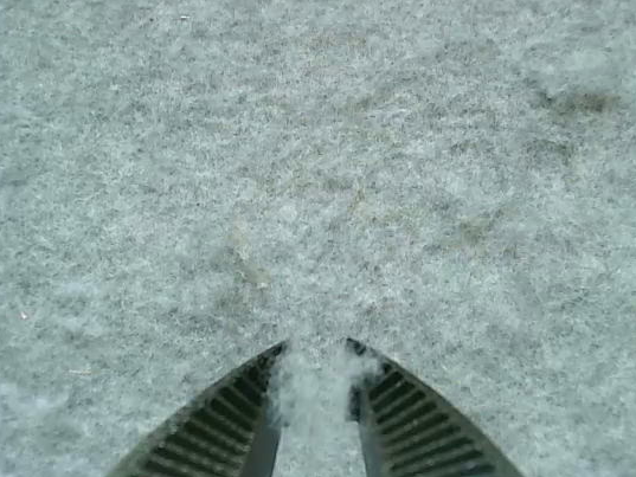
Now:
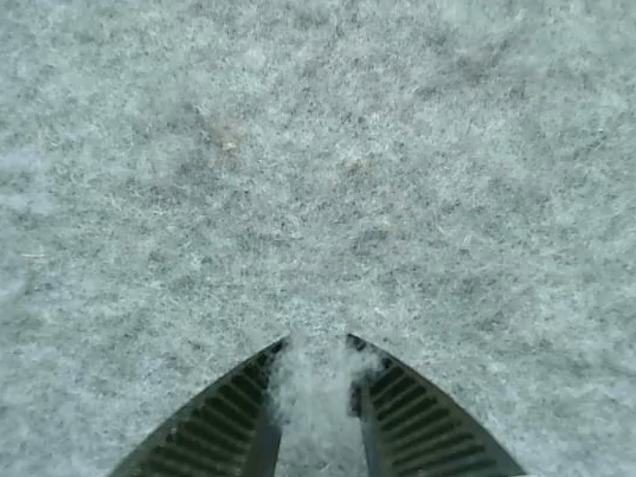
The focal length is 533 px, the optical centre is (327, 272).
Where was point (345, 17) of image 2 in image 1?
[365, 184]
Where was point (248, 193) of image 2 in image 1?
[275, 325]
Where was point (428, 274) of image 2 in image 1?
hidden
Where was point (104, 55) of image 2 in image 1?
[163, 204]
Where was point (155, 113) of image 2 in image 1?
[201, 253]
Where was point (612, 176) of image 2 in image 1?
[595, 328]
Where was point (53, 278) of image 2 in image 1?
[95, 394]
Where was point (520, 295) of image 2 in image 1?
[517, 432]
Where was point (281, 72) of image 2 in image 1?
[310, 225]
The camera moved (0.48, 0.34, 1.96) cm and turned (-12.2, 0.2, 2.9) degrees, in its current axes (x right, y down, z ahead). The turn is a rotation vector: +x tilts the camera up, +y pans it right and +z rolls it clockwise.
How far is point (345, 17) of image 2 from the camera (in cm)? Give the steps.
In image 1: (365, 184)
Lens distortion: small
Corrected for the turn = (365, 184) rotated by (12.2, -0.2, -2.9) degrees = (358, 59)
Parallax in y = 59 - 17 = 42 px
Pixels from centre = 59 - 272 = -213 px
Depth = (focal length × move down - pixels from centre × move ahead) / parallax = (533 × 0.34 - (-213) × 1.96) / 42 = (181.22 - (-417.48)) / 42 = 598.7 / 42 = 14.3 cm
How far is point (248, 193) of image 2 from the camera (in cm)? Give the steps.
In image 1: (275, 325)
Lens distortion: small
Corrected for the turn = (275, 325) rotated by (12.2, -0.2, -2.9) degrees = (273, 214)
Parallax in x = 273 - 248 = 25 px
Pixels from centre = 273 - 327 = -54 px
Depth = (focal length × move right - pixels from centre × move ahead) / parallax = (533 × 0.48 - (-54) × 1.96) / 25 = (255.84 - (-105.84)) / 25 = 361.68 / 25 = 14.5 cm
